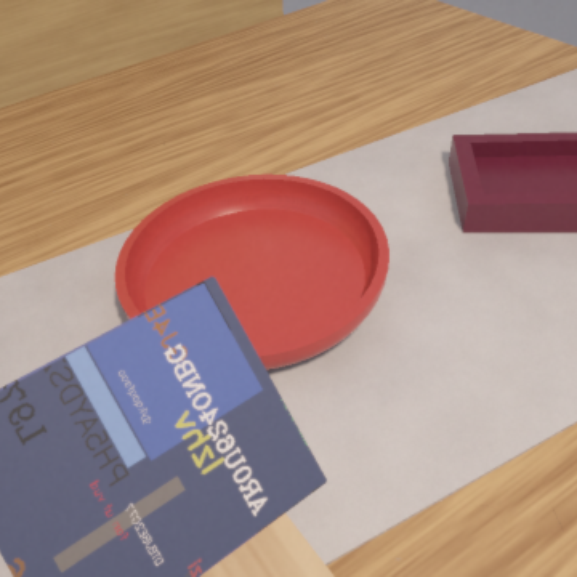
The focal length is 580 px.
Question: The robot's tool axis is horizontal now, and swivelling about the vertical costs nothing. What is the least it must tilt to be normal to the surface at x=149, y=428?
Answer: 47°

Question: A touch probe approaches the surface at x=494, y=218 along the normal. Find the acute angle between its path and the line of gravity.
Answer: 90°

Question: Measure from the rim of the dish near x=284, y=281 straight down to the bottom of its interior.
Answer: 0.016 m

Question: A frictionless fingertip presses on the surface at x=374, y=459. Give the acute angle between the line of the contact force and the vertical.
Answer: 0°

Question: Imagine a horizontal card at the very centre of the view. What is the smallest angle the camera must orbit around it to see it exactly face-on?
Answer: 46°

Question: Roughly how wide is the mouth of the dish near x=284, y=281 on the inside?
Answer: 0.119 m

